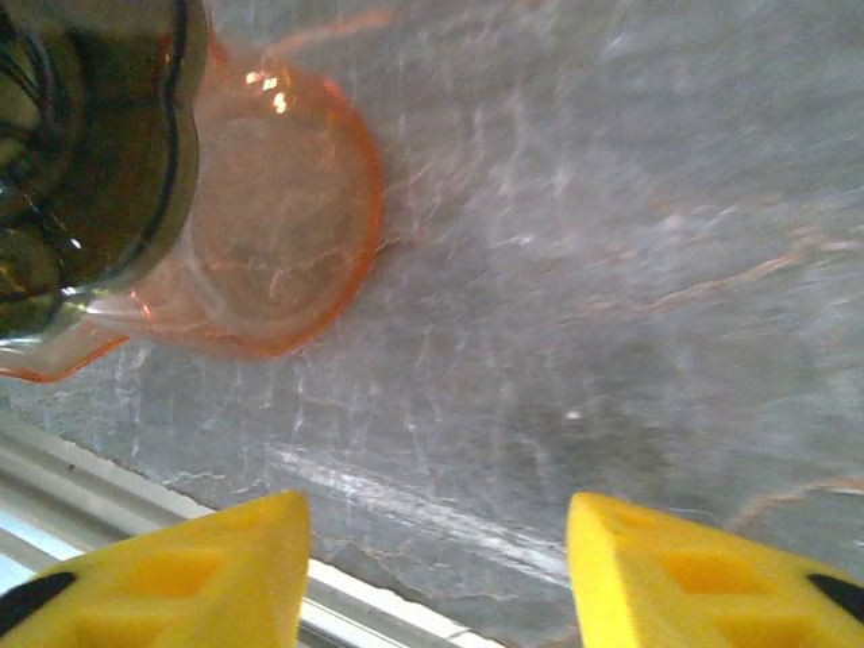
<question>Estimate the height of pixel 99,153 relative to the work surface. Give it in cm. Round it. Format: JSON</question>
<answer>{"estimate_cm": 9}</answer>
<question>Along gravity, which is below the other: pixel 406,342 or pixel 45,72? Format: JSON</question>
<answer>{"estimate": "pixel 406,342"}</answer>
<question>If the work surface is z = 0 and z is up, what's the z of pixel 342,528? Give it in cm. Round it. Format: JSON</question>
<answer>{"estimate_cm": 0}</answer>
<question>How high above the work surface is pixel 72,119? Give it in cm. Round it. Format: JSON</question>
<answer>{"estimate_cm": 10}</answer>
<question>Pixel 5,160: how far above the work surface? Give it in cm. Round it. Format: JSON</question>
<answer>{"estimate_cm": 10}</answer>
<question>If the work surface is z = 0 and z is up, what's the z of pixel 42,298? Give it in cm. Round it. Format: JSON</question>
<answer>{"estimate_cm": 9}</answer>
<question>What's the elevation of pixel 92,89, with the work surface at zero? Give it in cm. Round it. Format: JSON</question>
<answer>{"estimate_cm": 10}</answer>
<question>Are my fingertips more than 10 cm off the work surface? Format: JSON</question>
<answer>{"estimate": false}</answer>
